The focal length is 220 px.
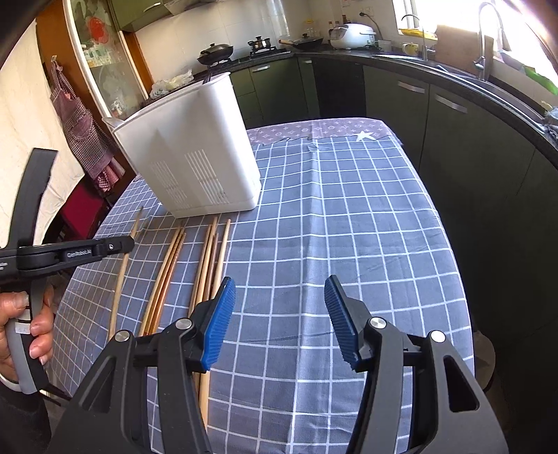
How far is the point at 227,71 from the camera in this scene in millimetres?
1283

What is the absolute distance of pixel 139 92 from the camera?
1227mm

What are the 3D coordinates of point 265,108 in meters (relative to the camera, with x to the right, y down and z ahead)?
(-0.100, -1.018, 1.590)

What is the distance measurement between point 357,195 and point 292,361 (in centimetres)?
19.0

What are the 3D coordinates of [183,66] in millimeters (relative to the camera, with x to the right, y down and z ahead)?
(-900, -1577, 1472)

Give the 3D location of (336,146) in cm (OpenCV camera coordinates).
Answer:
(9.6, -13.5, 31.8)

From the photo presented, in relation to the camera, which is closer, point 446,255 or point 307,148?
point 446,255

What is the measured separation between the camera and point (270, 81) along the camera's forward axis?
1.414 meters

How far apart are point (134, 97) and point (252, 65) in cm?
95.8

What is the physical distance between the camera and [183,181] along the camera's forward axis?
0.229 m

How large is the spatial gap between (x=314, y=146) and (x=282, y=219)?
0.523ft

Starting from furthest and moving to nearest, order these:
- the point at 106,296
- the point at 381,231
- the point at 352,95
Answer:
the point at 352,95 > the point at 106,296 > the point at 381,231

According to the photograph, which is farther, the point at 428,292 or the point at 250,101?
the point at 250,101

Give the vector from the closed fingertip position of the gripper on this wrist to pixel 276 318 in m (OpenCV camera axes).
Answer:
(-0.001, 0.037, 0.041)

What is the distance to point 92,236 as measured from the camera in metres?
1.000

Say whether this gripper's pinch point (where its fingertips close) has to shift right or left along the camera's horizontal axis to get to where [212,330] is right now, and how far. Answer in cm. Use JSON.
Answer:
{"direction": "left", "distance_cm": 2.7}

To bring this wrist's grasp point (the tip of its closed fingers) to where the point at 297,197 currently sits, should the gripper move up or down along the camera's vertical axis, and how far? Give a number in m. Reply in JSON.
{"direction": "up", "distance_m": 0.076}

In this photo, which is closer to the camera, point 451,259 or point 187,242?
point 451,259

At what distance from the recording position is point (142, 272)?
0.238 meters

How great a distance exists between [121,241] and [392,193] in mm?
313

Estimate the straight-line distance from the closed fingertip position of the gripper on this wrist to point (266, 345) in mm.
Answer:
63

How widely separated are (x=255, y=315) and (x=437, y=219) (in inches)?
8.50

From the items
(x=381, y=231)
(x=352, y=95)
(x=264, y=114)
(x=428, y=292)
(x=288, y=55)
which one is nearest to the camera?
(x=428, y=292)

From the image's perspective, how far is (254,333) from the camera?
0.165 meters

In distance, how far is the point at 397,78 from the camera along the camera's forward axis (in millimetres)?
552

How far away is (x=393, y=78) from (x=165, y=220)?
87.7 cm

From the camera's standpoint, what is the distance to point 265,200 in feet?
0.882
